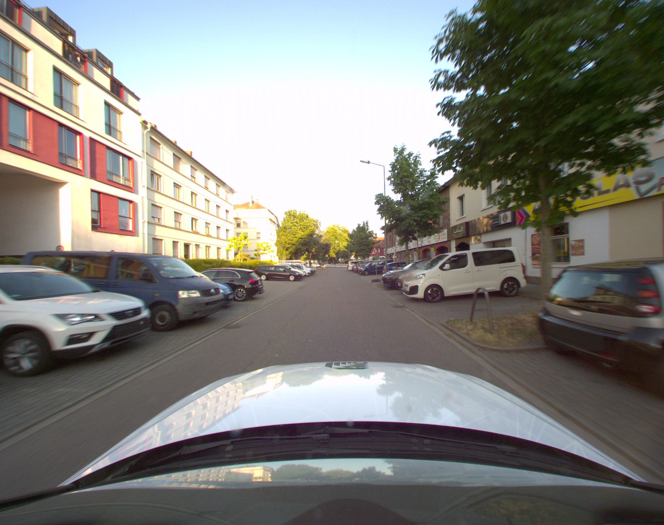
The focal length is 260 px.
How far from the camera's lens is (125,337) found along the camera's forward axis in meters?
4.86

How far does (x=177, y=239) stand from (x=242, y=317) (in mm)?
24220

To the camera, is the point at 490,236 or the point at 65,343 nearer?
the point at 65,343

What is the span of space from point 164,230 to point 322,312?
2425cm

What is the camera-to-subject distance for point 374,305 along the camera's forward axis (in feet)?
31.1

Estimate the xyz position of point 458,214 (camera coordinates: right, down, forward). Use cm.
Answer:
(1002, -376, 2022)

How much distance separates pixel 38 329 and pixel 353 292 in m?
11.1

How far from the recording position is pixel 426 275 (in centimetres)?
979

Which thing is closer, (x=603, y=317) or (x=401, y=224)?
(x=603, y=317)

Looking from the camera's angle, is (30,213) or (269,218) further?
(269,218)

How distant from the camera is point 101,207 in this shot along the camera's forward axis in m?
19.3

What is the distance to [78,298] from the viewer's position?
4616 mm

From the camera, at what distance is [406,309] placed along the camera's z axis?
28.5 feet

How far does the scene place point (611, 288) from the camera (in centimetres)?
301

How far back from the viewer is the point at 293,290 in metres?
16.4

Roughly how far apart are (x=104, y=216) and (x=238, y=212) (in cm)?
5259

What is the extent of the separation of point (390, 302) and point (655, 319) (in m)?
7.66

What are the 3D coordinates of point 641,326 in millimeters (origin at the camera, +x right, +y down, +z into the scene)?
(3348, 687, 2670)

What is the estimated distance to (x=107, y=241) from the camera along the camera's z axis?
64.6 ft

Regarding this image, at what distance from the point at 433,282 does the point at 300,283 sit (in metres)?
14.2

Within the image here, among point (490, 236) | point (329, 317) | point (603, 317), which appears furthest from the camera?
point (490, 236)

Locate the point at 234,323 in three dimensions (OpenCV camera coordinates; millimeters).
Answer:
(-2682, 1672, 7361)

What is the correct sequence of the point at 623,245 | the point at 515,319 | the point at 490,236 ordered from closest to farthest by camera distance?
the point at 515,319
the point at 623,245
the point at 490,236
